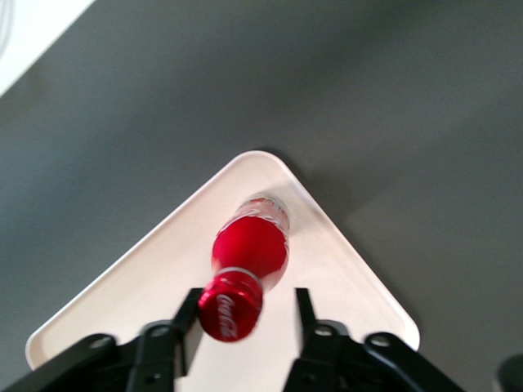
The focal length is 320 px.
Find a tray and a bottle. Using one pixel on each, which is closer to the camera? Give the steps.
Tray: at (343, 270), depth ≈ 31.2 cm
Bottle: at (251, 246), depth ≈ 17.4 cm
Depths: 17.4 < 31.2
Closer to the camera: bottle
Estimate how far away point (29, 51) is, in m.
0.320
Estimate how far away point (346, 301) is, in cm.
31.6
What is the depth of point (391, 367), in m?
0.087
